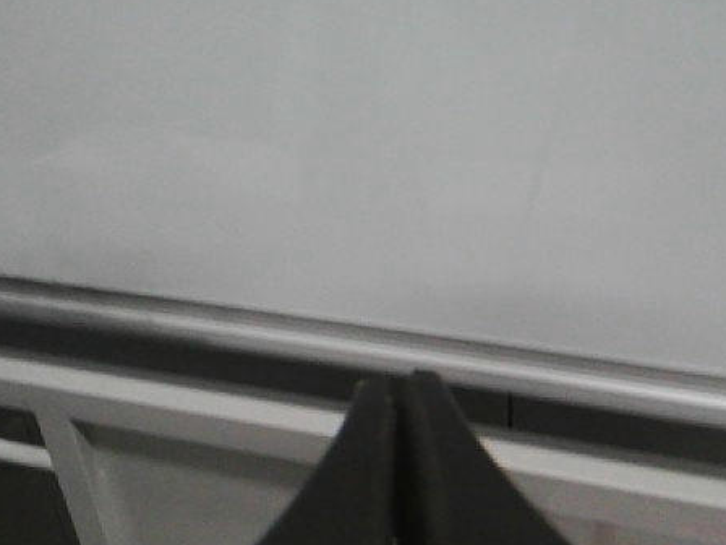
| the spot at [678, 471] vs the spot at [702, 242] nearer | The spot at [702, 242]. |
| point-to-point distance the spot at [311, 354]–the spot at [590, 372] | 4.1 inches. |
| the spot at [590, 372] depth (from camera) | 10.6 inches. |
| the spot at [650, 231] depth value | 9.2 inches. |
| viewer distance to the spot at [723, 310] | 9.4 inches. |
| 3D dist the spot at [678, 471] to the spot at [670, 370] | 1.9 inches. |
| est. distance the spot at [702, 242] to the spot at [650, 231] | 0.6 inches. |
